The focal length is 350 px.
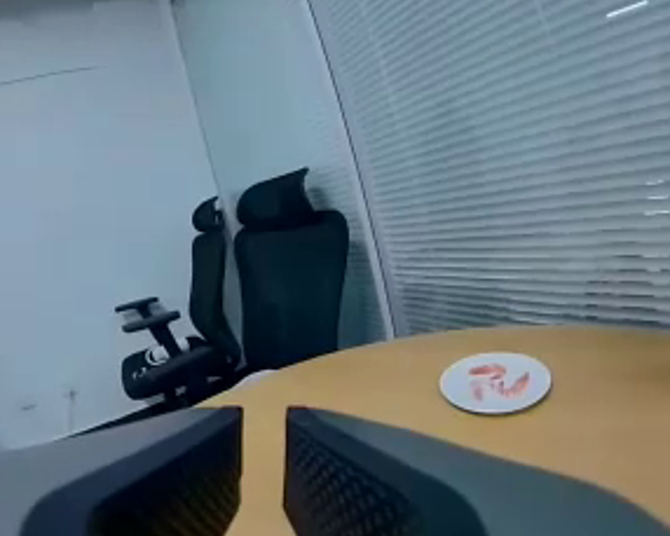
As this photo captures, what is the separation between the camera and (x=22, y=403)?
55.82 inches

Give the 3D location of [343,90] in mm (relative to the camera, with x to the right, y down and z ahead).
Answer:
(34, -474, 884)

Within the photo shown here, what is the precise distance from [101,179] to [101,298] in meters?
0.662

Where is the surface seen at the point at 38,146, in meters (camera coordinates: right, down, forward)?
(-1.550, -0.633, 1.392)

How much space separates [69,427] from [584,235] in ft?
7.718

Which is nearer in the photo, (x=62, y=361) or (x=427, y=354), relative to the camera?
(x=427, y=354)

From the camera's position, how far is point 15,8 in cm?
118.7

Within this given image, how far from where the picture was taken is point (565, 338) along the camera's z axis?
1.846ft

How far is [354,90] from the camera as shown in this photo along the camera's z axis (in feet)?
2.822

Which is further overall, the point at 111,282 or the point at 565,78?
the point at 111,282

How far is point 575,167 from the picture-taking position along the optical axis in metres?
0.551

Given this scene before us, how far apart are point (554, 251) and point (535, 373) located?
26.6 cm

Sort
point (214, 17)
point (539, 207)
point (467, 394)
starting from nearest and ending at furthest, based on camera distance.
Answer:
point (467, 394), point (539, 207), point (214, 17)

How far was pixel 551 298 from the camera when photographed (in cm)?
66.5

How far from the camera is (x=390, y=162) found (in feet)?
2.847

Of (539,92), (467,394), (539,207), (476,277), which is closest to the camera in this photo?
(467,394)

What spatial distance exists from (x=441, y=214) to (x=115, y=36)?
6.822 feet

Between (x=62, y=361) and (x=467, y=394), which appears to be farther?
(x=62, y=361)

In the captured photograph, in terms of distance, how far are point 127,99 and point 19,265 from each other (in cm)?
110.9

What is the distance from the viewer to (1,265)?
1.331m

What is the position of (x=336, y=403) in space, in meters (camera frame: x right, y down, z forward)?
(0.006, 0.212, 0.543)

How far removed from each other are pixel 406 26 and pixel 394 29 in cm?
3.4

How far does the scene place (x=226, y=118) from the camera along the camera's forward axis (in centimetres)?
145.2
